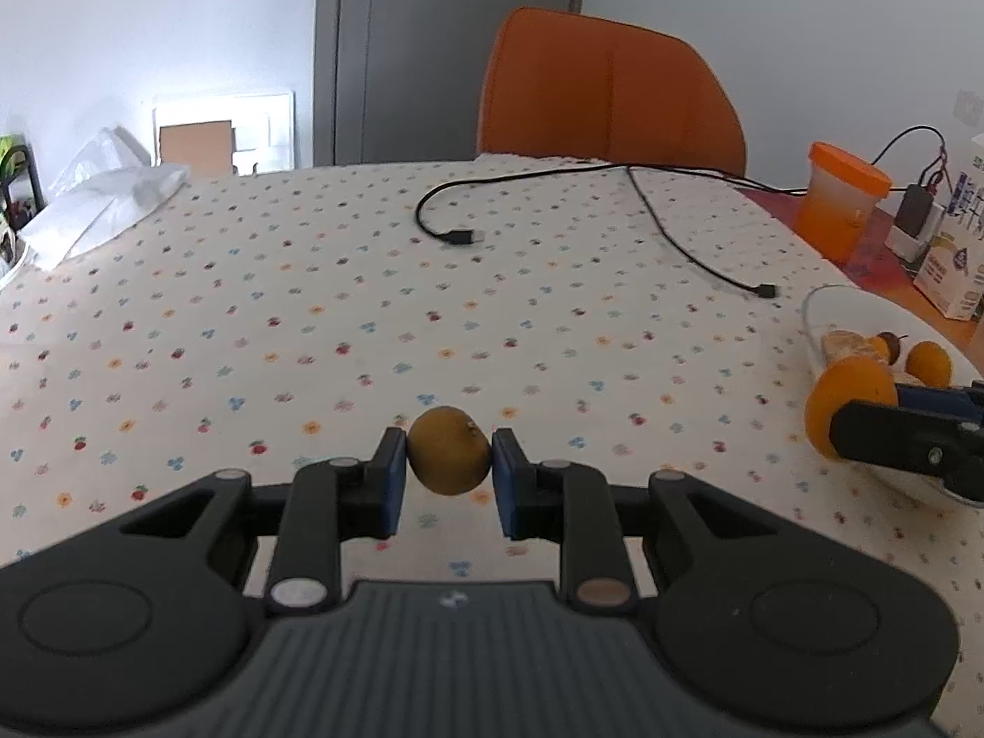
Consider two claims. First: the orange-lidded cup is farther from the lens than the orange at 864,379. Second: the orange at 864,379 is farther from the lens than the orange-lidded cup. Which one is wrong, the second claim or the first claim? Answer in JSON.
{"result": "the second claim"}

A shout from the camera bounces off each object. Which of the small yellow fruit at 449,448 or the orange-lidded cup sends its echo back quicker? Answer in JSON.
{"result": "the small yellow fruit"}

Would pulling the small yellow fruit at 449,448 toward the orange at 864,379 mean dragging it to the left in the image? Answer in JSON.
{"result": "no"}

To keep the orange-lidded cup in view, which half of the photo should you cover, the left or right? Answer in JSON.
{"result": "left"}

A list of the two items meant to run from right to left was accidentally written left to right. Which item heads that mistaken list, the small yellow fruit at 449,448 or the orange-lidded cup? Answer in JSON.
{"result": "the small yellow fruit"}

